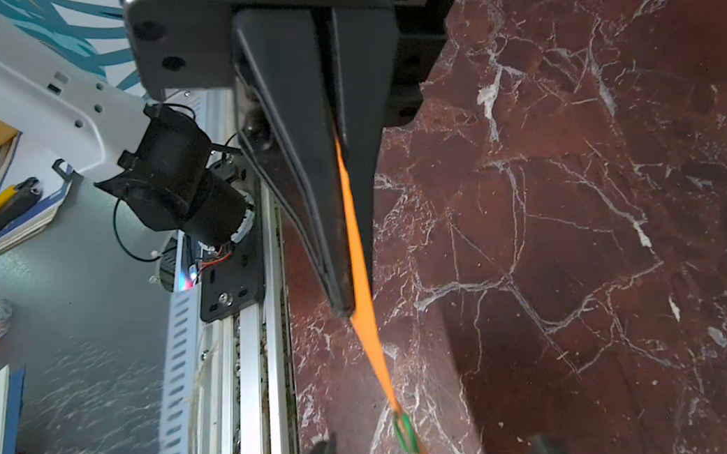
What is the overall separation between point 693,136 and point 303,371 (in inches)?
14.42

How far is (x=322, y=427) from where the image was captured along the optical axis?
39.3 centimetres

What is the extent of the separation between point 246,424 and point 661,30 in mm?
485

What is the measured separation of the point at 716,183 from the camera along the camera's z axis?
0.306 m

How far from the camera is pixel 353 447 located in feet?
1.224

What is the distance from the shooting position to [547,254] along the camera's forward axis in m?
0.353

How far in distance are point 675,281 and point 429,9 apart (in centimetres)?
25.7

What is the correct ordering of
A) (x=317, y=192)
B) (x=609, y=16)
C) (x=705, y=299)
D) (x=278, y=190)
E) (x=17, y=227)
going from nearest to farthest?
(x=317, y=192)
(x=278, y=190)
(x=705, y=299)
(x=609, y=16)
(x=17, y=227)

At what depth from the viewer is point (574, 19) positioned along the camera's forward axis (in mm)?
433

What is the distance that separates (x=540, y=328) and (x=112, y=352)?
17.83 inches

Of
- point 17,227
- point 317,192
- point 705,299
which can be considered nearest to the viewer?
point 317,192

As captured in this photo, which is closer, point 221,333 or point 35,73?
point 35,73

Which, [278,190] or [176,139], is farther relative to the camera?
[176,139]

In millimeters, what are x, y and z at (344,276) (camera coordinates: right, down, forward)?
(-4, 12, 133)

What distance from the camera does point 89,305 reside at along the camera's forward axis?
61.3 centimetres

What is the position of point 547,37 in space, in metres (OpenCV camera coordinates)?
(0.186, -0.179, 0.442)

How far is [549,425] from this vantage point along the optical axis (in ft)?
1.003

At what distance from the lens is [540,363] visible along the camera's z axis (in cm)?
32.4

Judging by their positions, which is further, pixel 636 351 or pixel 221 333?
pixel 221 333

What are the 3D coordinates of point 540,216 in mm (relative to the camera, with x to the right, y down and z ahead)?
(146, -8, 367)

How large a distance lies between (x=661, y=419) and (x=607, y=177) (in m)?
0.167

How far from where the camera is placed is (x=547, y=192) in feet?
1.223

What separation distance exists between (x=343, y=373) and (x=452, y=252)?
130 millimetres
